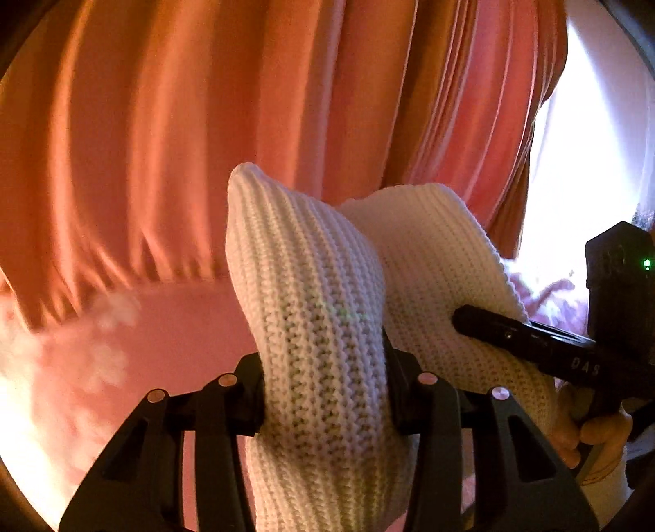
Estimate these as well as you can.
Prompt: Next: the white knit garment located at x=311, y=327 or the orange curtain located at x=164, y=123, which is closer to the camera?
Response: the white knit garment

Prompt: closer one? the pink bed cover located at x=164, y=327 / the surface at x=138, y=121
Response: the surface at x=138, y=121

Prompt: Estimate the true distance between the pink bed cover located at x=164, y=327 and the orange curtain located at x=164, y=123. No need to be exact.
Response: 0.36 meters

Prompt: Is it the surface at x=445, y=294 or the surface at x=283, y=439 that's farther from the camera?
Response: the surface at x=445, y=294

